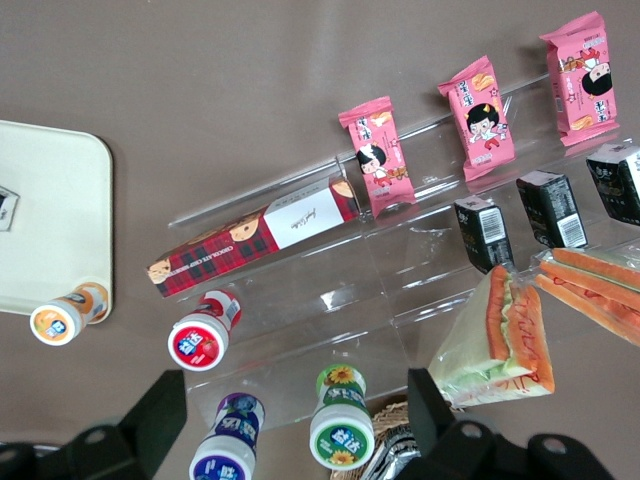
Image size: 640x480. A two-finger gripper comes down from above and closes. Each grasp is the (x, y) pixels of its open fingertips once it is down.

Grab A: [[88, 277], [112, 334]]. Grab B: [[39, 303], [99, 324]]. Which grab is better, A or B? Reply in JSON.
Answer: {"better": "B", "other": "misses"}

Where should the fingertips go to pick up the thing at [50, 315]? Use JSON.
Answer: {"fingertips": [[49, 292], [87, 337]]}

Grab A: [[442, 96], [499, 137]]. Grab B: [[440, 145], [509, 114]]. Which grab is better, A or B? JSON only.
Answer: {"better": "B", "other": "too_narrow"}

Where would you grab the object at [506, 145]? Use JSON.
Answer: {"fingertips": [[438, 132], [505, 101]]}

